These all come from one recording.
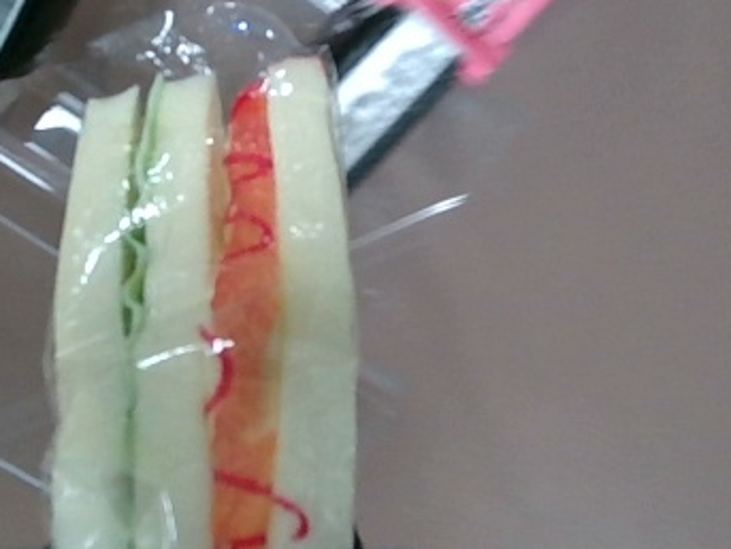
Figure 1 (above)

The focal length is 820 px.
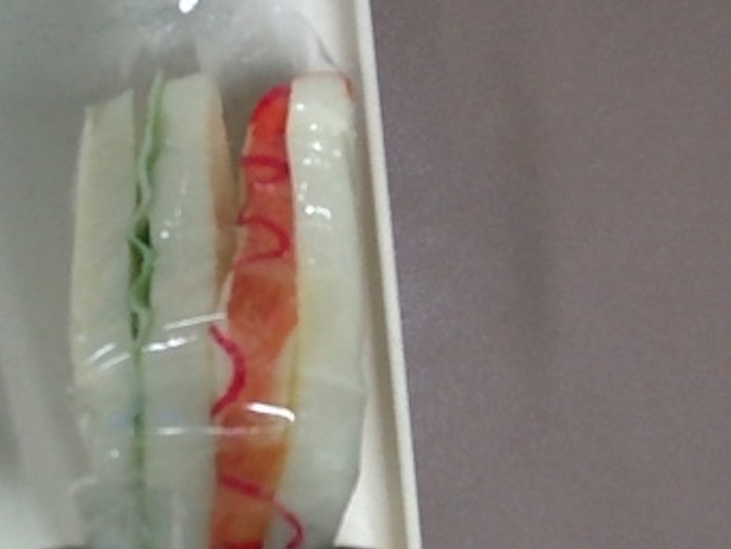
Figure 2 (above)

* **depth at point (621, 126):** 199 mm.
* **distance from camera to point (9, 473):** 183 mm.
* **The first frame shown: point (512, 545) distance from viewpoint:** 418 mm.
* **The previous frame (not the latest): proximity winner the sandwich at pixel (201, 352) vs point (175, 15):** The sandwich at pixel (201, 352).
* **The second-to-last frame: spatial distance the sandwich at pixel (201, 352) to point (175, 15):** 233 mm.
